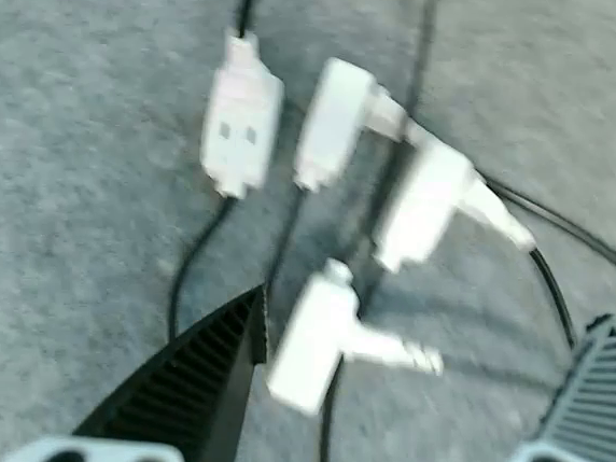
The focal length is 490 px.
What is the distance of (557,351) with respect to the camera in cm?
21.4

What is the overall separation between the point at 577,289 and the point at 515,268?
27 millimetres

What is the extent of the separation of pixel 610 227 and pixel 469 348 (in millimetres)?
85

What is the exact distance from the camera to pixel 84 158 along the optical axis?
0.922 ft

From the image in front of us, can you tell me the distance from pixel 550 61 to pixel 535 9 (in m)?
0.034

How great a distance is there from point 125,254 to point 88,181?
51 millimetres

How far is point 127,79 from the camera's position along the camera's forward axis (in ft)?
0.932

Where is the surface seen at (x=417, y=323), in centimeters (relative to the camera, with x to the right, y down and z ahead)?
(5.2, 4.4, 23.4)

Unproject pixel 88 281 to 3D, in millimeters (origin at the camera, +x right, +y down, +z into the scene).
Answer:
(-121, 28, 266)

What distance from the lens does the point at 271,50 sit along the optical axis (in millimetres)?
283

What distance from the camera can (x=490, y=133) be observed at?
0.259 meters

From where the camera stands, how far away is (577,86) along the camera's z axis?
254 millimetres

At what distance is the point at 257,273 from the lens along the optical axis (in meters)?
0.256

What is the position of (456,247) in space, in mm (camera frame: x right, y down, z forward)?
(73, 8, 242)

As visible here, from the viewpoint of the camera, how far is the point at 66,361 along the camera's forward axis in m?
0.260

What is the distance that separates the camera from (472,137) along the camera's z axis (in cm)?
26.1

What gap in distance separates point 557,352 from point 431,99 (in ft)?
0.477

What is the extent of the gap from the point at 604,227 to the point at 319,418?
15.9cm
